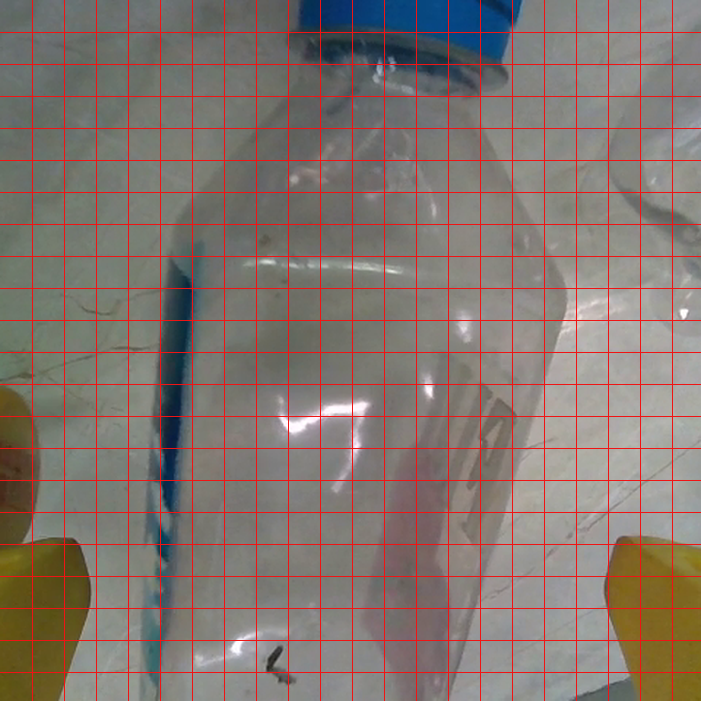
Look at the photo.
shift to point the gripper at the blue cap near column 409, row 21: Right 0.7 centimeters, up 7.8 centimeters.
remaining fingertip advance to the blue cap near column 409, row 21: 1.2 centimeters.
